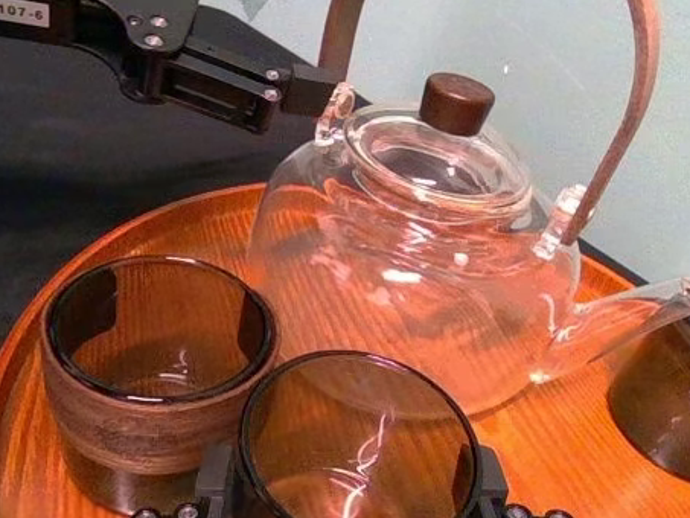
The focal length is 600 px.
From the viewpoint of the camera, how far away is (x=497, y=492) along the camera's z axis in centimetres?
16.1

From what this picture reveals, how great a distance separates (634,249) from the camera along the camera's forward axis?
42.5 centimetres

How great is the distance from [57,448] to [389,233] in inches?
5.42

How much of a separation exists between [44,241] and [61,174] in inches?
2.64

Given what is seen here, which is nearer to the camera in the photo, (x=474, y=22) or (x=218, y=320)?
(x=218, y=320)

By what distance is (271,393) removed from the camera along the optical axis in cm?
17.7

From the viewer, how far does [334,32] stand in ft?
0.82

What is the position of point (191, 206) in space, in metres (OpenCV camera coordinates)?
(-0.082, -0.028, 0.318)

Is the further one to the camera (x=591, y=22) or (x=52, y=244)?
(x=591, y=22)

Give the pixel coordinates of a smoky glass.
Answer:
(358, 448)

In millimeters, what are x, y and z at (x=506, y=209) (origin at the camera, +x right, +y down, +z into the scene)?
(59, -18, 223)

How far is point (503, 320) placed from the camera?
0.23 meters

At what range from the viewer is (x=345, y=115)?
250 mm

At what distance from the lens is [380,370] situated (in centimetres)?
18.5

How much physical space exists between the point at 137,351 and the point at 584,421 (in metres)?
0.19

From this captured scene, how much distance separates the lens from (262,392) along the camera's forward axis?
0.17m

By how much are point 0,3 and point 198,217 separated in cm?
14.1

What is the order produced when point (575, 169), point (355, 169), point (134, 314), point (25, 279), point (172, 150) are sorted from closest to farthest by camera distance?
point (134, 314), point (355, 169), point (25, 279), point (172, 150), point (575, 169)
